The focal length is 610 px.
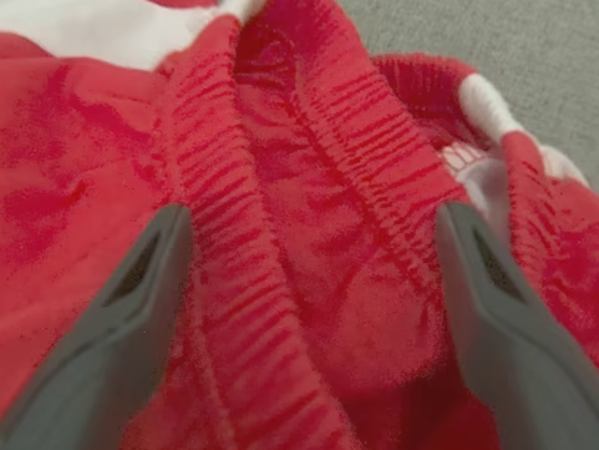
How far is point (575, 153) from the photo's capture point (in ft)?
0.502

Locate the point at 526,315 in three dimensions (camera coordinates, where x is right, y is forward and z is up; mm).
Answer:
(31, 83, -13)

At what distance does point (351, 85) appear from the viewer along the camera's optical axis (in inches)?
5.04

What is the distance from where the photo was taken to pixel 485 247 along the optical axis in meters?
0.095

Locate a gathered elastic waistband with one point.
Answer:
(247, 277)

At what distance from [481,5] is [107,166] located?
0.411ft

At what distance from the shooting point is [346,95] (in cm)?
12.7

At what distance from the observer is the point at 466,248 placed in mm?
96

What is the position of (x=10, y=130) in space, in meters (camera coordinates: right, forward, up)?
(-0.061, 0.126, 0.020)

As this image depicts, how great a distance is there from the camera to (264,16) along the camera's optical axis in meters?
0.140

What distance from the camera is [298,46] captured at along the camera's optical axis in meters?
0.137

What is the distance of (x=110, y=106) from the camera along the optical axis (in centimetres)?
13.1
